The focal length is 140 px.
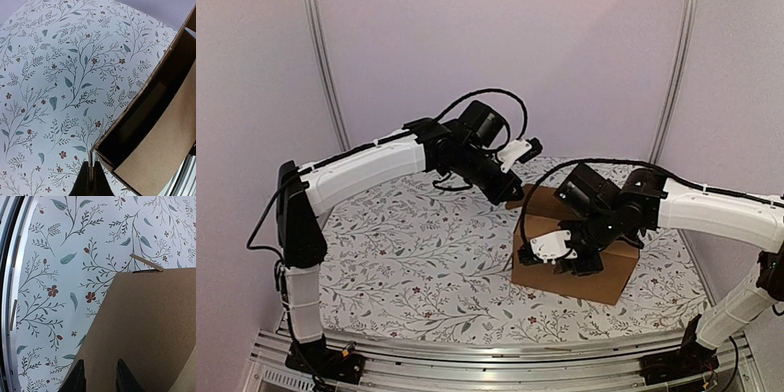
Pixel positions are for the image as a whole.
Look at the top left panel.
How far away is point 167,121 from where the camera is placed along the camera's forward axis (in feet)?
0.441

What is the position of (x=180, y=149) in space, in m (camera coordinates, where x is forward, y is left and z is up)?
(0.128, -0.092, -0.056)

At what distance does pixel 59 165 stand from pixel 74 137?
2.93 inches

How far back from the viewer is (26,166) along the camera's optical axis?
0.263 m

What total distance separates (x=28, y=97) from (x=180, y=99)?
0.313m

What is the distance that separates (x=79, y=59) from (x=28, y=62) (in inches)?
5.56

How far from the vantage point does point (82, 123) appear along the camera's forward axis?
0.308 meters

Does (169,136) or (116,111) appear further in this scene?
(116,111)

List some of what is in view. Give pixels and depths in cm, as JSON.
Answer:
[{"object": "white cloth", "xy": [43, 81], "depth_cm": 32.6}]

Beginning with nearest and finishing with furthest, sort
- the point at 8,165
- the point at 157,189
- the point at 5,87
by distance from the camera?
the point at 157,189, the point at 8,165, the point at 5,87

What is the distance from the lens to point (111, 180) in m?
0.069

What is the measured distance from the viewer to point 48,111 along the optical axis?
0.307 meters

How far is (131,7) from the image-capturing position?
1.471ft

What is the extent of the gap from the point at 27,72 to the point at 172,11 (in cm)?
56.0

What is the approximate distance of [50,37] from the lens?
36.7 cm

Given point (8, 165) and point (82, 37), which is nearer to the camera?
point (8, 165)

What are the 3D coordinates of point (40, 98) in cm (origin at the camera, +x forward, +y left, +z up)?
(31.3, 13.8, -0.1)

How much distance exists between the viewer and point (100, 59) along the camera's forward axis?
0.361 meters
